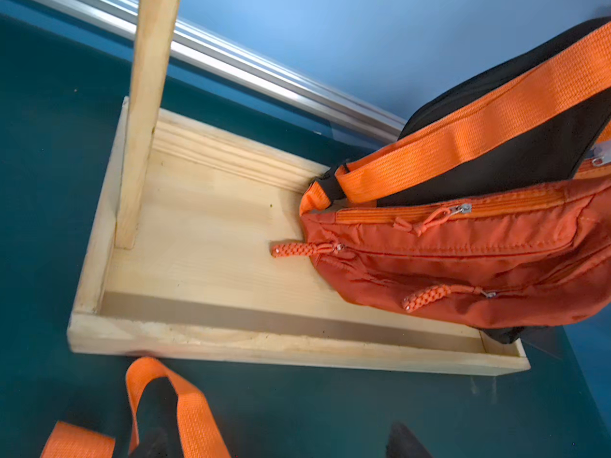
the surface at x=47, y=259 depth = 10.3 in
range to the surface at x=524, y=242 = 11.3 in
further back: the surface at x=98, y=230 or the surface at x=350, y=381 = the surface at x=350, y=381
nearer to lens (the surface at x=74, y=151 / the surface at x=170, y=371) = the surface at x=170, y=371
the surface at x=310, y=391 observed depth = 13.1 in
